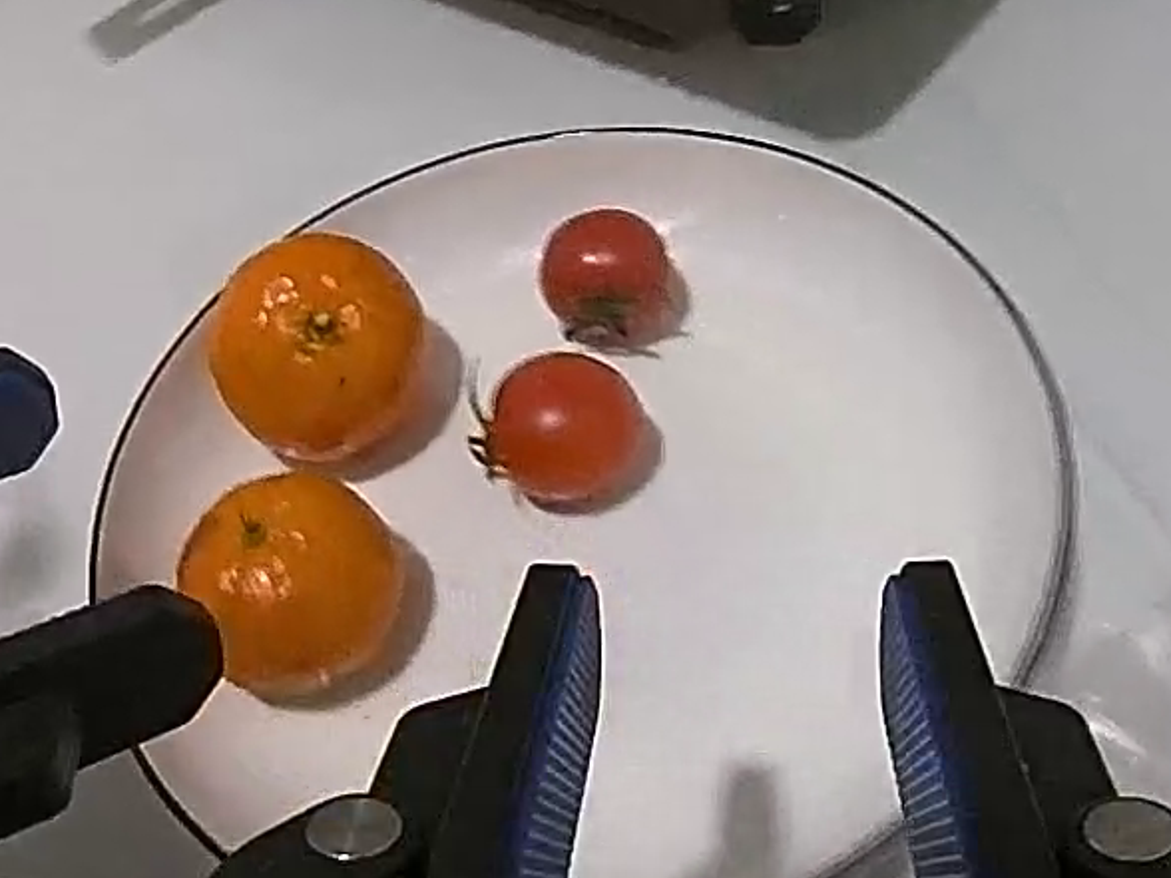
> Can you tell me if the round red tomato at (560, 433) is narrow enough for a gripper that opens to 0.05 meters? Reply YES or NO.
YES
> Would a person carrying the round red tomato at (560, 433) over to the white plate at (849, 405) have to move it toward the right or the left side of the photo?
right
